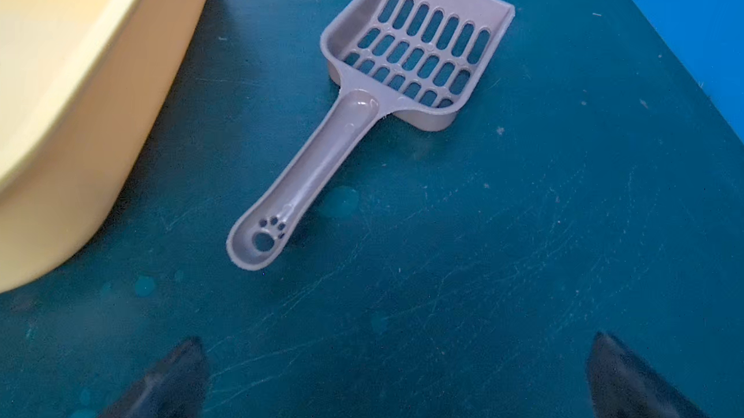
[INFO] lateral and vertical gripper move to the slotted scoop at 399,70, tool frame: 0.6 cm right, 2.6 cm up.
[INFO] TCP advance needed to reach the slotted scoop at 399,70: 16.7 cm.
